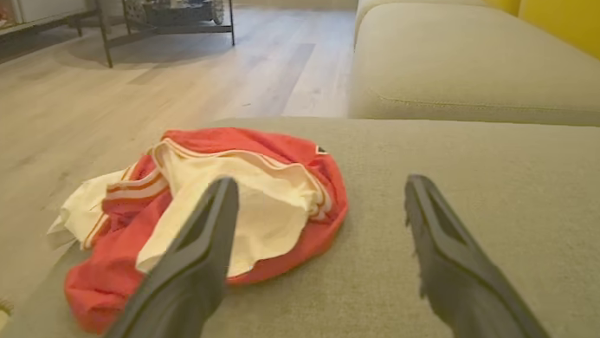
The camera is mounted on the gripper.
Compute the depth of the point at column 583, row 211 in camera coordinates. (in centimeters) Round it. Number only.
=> 34
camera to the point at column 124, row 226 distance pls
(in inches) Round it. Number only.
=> 13
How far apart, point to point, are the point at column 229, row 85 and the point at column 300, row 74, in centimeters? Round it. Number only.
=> 36
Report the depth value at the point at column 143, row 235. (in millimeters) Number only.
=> 308
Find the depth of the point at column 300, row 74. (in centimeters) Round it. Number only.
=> 203
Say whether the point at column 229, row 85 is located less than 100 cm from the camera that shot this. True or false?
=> false
